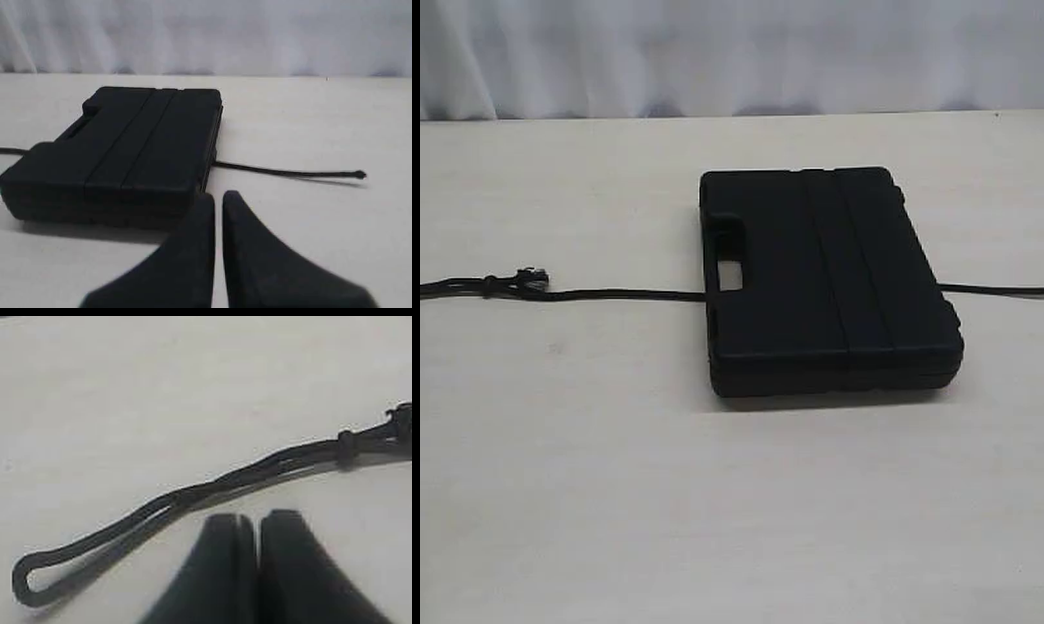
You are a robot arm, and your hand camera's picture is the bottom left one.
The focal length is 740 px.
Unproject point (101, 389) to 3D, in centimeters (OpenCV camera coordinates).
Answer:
(-7.6, -5.9, 54.2)

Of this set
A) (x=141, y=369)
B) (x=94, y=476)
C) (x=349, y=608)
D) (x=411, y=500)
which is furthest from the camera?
(x=141, y=369)

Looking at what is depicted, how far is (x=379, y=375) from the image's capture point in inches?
19.17

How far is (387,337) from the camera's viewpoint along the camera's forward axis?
523 millimetres

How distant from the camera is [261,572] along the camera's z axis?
0.104 m

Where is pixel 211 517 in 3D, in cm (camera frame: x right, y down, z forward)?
(0.3, 2.5, 40.0)

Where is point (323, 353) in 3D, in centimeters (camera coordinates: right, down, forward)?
(8.4, -8.4, 52.3)

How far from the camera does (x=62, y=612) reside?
0.377m

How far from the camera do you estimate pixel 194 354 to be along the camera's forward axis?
556 millimetres

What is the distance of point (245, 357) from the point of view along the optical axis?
53.8 centimetres

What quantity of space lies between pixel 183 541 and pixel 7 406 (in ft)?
0.707

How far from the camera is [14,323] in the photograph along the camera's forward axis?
0.657 m

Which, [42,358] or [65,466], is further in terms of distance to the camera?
[42,358]

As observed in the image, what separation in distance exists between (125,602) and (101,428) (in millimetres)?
159

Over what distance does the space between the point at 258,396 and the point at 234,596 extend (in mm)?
410

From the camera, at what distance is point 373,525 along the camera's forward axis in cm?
38.0

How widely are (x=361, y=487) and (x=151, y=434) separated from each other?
5.80 inches

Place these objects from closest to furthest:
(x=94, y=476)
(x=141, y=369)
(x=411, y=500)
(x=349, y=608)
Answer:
(x=349, y=608) < (x=411, y=500) < (x=94, y=476) < (x=141, y=369)

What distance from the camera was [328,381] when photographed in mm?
492

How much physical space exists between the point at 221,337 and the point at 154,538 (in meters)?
0.219

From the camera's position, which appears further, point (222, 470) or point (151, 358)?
point (151, 358)

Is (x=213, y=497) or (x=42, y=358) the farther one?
(x=42, y=358)

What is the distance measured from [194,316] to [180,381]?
0.330ft
